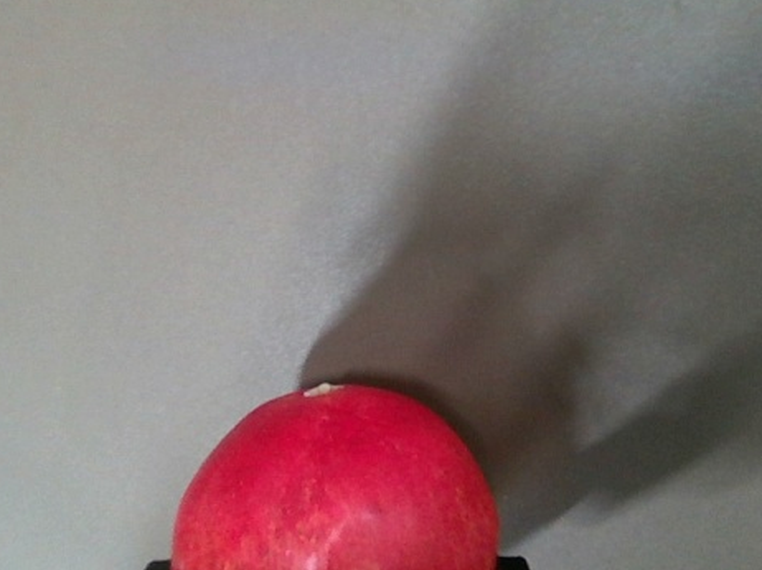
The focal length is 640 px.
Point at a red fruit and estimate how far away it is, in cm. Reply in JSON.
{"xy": [335, 539], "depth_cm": 12.1}
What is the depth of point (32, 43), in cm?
15.3
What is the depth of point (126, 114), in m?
0.152
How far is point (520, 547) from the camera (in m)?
0.162
